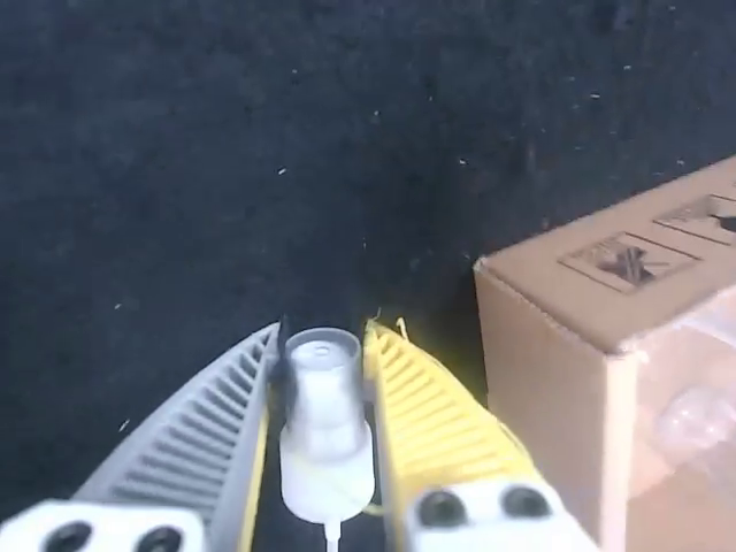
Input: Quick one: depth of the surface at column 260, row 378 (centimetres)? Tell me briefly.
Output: Close to 10.6 centimetres.
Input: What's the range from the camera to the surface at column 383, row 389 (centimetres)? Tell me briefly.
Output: 10.5 centimetres or so.
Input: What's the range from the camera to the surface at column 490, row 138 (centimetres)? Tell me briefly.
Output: That's 13.9 centimetres.
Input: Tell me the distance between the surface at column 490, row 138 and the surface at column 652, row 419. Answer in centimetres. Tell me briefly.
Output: About 13.9 centimetres, straight-line.
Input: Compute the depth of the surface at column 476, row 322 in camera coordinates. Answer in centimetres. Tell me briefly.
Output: Estimated at 16.0 centimetres.
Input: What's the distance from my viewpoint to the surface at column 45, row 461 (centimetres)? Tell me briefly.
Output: The depth is 12.8 centimetres.
